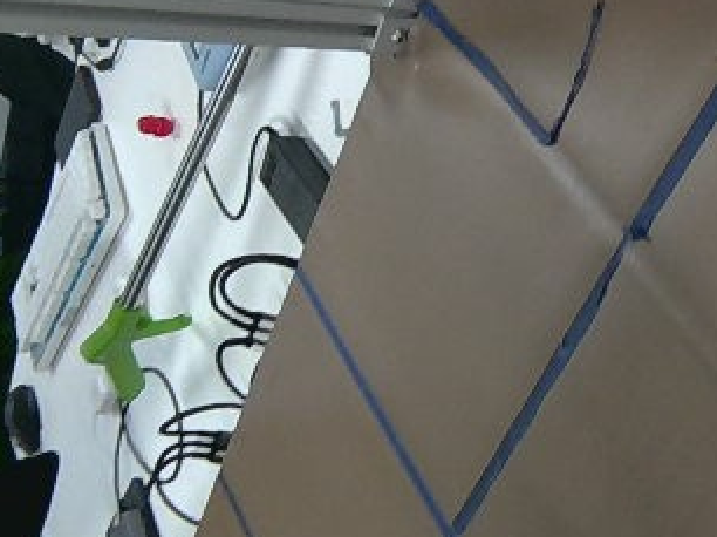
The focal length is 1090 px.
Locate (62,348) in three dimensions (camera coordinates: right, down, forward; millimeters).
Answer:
(-396, 107, 1551)

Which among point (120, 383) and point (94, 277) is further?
point (94, 277)

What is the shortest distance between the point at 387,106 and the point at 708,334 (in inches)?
11.13

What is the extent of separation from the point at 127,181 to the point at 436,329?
71.9 centimetres

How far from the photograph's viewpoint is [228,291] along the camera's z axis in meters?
1.013

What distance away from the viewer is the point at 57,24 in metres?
0.544

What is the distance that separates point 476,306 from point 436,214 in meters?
0.063

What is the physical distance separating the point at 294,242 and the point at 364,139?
26.9 centimetres

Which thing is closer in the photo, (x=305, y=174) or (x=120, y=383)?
(x=305, y=174)

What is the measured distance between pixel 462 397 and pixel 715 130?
0.245 meters

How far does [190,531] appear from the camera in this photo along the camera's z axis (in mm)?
1171

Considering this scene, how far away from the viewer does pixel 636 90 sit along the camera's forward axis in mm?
500

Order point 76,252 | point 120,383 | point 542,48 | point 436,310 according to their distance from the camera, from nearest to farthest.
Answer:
point 542,48 < point 436,310 < point 120,383 < point 76,252

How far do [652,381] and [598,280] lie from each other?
58 mm

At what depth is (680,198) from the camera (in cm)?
48.2

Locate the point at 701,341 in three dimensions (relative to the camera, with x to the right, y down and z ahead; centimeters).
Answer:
(15.4, 3.3, 47.8)

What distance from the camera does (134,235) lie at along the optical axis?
1288 mm

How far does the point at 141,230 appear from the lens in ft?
4.185

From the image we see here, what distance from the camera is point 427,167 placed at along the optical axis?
651mm

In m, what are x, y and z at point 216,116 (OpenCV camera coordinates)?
(-0.118, -0.128, 0.938)

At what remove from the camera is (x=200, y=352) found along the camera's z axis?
1.152m

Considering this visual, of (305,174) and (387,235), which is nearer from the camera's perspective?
(387,235)

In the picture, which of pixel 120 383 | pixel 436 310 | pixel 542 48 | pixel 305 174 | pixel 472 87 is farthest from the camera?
pixel 120 383
